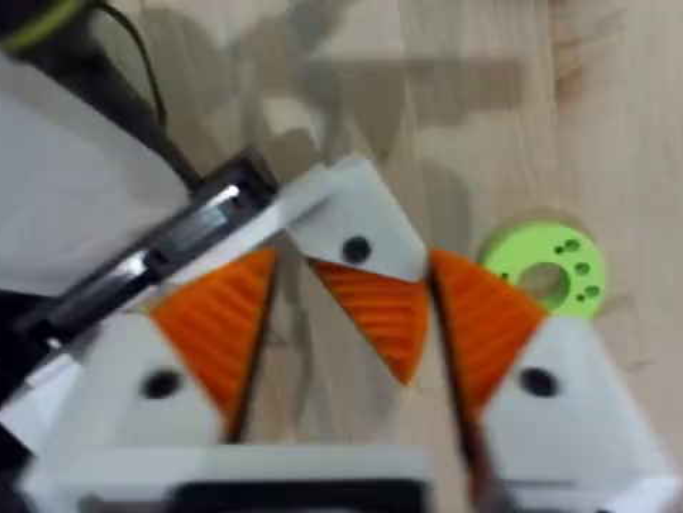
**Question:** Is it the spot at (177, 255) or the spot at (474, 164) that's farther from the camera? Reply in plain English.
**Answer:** When the spot at (177, 255) and the spot at (474, 164) are compared by camera distance, the farther is the spot at (474, 164).

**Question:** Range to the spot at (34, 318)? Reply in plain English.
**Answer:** In this image, the depth of the spot at (34, 318) is roughly 18.2 cm.

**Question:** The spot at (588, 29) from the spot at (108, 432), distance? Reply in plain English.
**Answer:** distance from the spot at (588, 29) to the spot at (108, 432) is roughly 36.9 cm

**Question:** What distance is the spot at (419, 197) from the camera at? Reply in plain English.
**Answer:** The photo places the spot at (419, 197) at a depth of 38.2 cm.

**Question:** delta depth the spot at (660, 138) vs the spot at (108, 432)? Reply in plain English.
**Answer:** Taking the spot at (108, 432) as the reference, the spot at (660, 138) is farther away by 25.5 cm.

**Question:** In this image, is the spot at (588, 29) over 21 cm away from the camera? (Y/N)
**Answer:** Y

